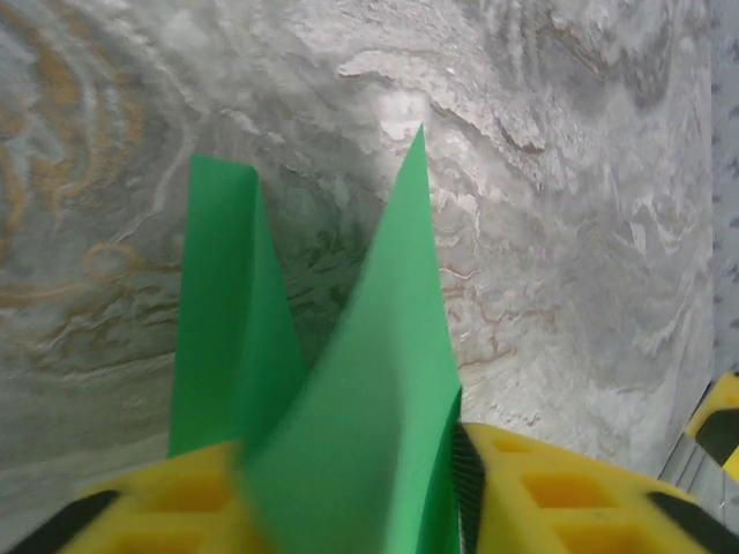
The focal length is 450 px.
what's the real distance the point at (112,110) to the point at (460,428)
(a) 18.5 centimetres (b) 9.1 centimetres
(b)
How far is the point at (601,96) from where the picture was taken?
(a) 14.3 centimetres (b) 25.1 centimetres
(b)
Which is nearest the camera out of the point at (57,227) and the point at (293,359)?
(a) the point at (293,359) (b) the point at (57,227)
(b)
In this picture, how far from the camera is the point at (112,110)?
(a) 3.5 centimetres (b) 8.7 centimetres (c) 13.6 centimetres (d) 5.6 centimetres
(b)
